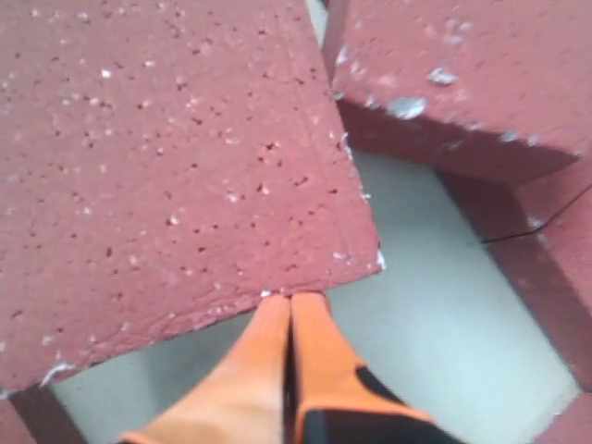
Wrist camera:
> Tell me the distance between the camera and the spot at (558,153). A rough figure will do.
Close to 20 cm.
> Which of the spot at (286,287) and the spot at (473,47) is at the greater distance from the camera?
The more distant is the spot at (473,47).
> What's the depth to the spot at (141,238)? A rough figure will do.
Its depth is about 12 cm.
